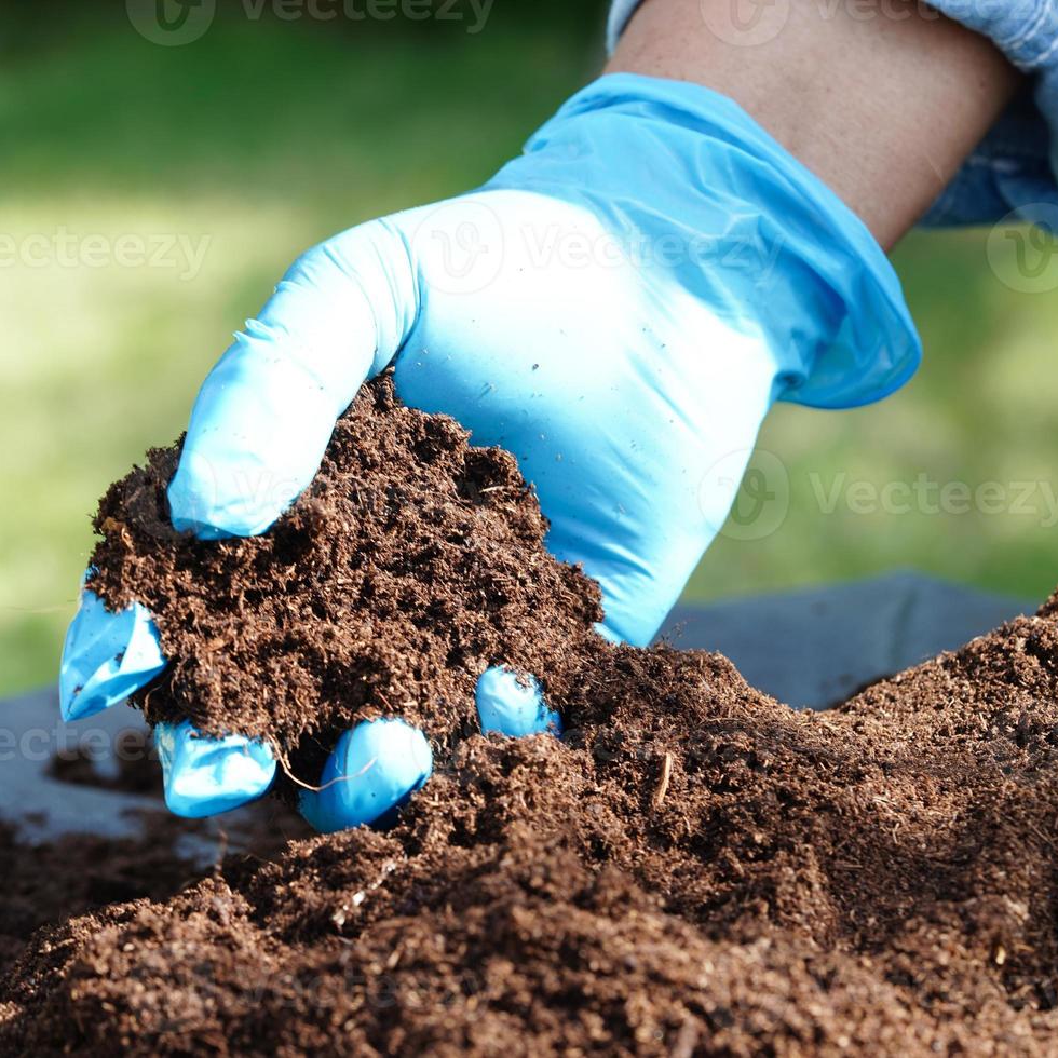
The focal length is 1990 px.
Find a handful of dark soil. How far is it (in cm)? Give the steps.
Location: (350, 591)
Endpoints: (89, 585), (579, 571)
Size in pixels = sqrt((579 - 89)^2 + (585 - 571)^2) = 490 px
Physical size: about 9.1 cm
Depth = focal length * physical size / size in pixels = 1990 * 9.1 / 490 = 37.0 cm
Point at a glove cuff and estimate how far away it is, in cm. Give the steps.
Location: (732, 229)
Endpoints: (571, 98), (913, 368)
Size in pixels = sqrt((913 - 571)^2 + (368 - 98)^2) = 436 px
Physical size: about 10.0 cm
Depth = focal length * physical size / size in pixels = 1990 * 10.0 / 436 = 45.6 cm
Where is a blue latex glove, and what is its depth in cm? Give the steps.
Location: (539, 367)
Endpoints: (63, 703), (818, 182)
Size in pixels = sqrt((818 - 63)^2 + (703 - 182)^2) = 917 px
Physical size: about 19.5 cm
Depth = focal length * physical size / size in pixels = 1990 * 19.5 / 917 = 42.3 cm
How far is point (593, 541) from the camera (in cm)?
42.2
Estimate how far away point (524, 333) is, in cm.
41.3
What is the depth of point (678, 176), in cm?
45.1
